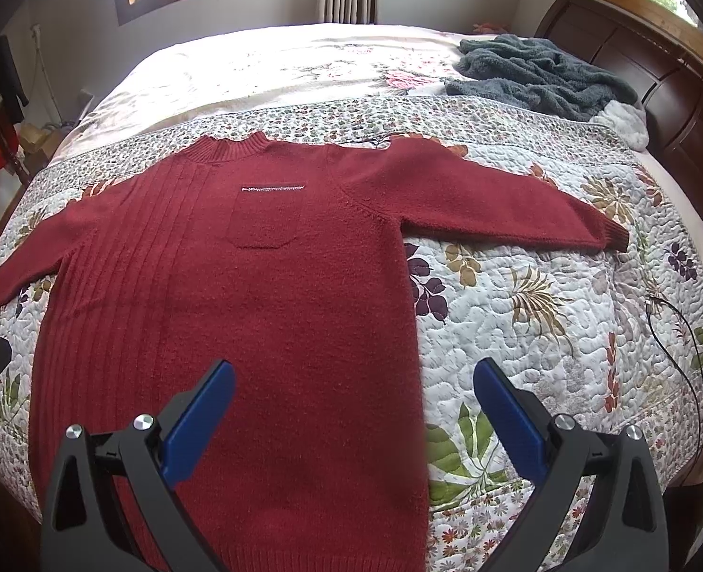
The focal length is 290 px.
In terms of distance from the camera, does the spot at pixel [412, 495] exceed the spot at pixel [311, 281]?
no
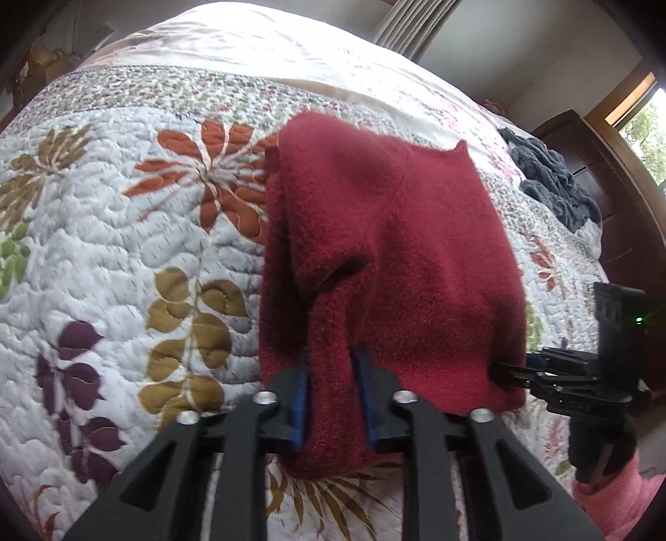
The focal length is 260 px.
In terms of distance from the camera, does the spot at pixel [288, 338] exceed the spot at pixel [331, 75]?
no
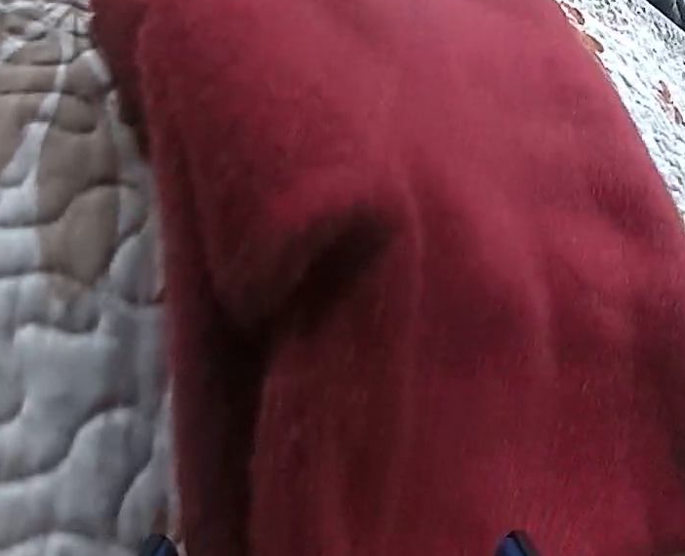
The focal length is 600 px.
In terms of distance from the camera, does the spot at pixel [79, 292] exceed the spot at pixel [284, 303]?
yes
